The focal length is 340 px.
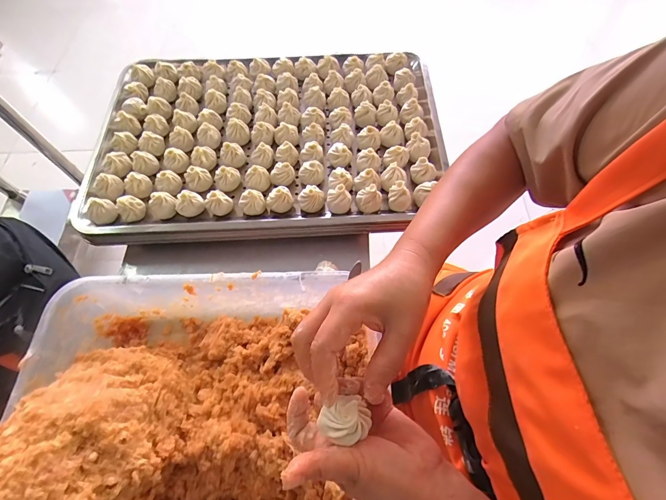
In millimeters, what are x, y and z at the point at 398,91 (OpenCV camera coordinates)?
(123, -298, 648)

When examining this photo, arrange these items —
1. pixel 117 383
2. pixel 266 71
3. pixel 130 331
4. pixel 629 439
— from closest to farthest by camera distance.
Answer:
pixel 629 439 → pixel 117 383 → pixel 130 331 → pixel 266 71

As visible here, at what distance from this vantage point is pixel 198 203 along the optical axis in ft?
1.72

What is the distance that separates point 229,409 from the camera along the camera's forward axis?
39.8cm

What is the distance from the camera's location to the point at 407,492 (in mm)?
231

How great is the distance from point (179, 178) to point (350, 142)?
0.939 ft

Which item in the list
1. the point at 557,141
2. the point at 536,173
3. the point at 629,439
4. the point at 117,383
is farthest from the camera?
the point at 117,383

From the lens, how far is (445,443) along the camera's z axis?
0.37 metres

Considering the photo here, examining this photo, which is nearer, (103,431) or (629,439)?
(629,439)

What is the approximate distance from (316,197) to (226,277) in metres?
0.19

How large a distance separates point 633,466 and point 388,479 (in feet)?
0.45

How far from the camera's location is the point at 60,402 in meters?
0.30

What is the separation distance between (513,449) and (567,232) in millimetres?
154

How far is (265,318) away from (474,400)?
29.0 cm

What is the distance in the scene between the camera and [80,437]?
288 mm

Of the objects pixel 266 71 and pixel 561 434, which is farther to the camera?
pixel 266 71

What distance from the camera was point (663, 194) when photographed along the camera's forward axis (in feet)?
0.61

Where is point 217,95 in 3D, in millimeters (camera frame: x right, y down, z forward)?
(-206, -275, 614)

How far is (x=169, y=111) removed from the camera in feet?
2.06

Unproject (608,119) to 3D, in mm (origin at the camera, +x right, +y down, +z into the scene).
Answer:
(184, -87, 230)

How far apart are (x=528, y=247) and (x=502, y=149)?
107mm

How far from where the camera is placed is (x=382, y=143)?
0.59m

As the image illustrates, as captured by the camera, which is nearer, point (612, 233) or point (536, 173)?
point (612, 233)
